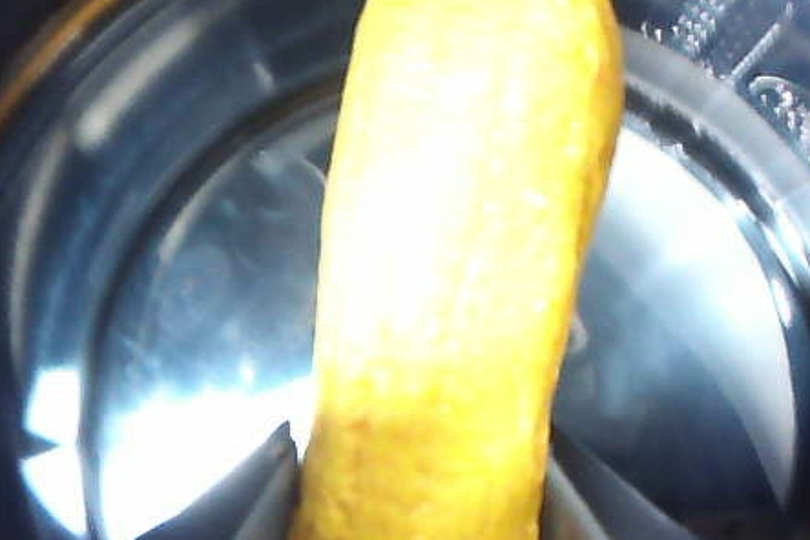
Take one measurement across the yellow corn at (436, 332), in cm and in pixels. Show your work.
Actual size ~ 3.3 cm
Edges: (318, 310), (562, 356)
Size in pixels = sqrt((562 - 318)**2 + (356 - 310)**2) = 248 px
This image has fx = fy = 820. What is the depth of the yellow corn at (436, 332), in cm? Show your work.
Distance = focal length * actual size / size in pixels = 820 * 3.3 / 248 = 10.9 cm
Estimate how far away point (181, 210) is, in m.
0.185
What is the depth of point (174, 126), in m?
0.169
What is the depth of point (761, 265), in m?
0.182
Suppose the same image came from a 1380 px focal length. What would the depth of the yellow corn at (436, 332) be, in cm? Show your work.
Distance = focal length * actual size / size in pixels = 1380 * 3.3 / 248 = 18.4 cm
